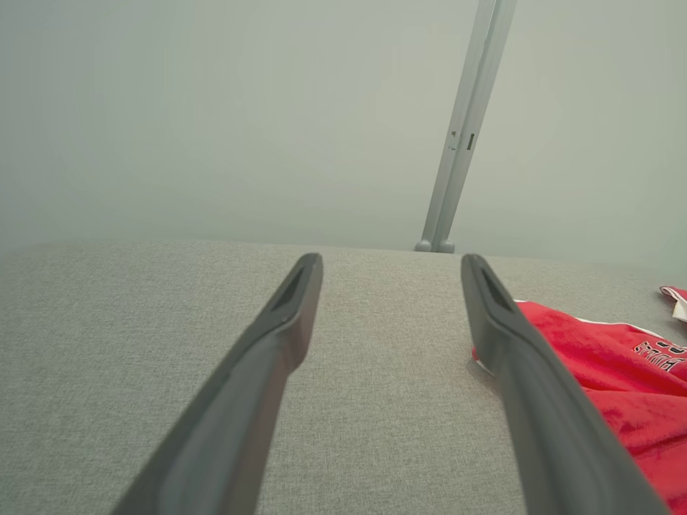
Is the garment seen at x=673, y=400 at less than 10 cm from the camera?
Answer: Nope
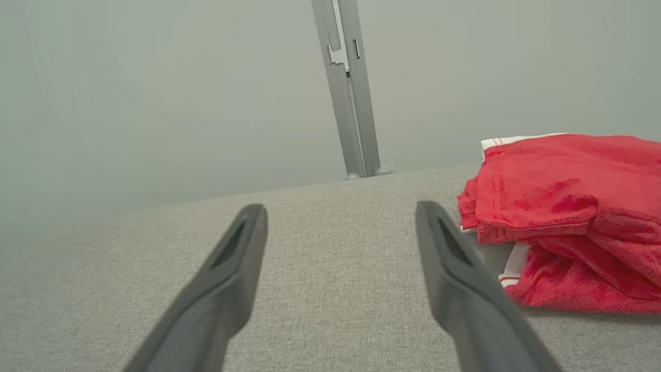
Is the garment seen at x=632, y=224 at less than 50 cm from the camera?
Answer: Yep
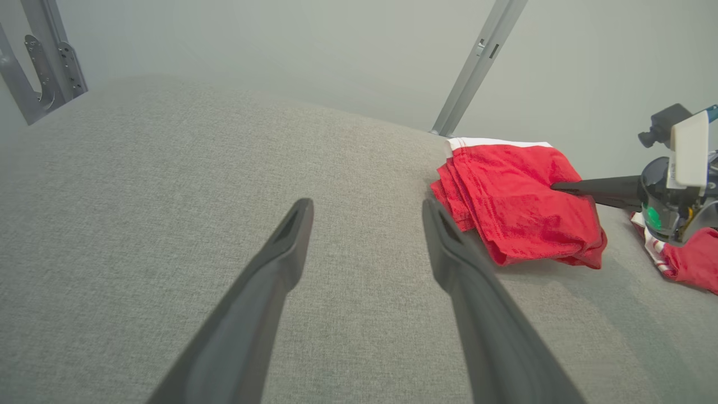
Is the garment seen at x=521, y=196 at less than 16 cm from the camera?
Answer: Nope
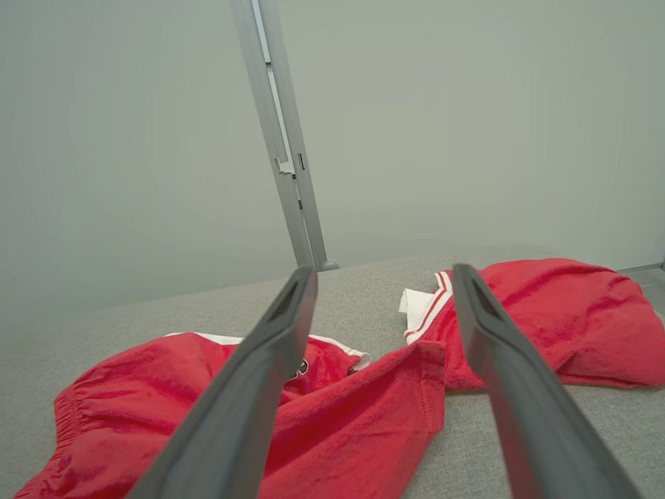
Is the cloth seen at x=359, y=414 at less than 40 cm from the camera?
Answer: Yep
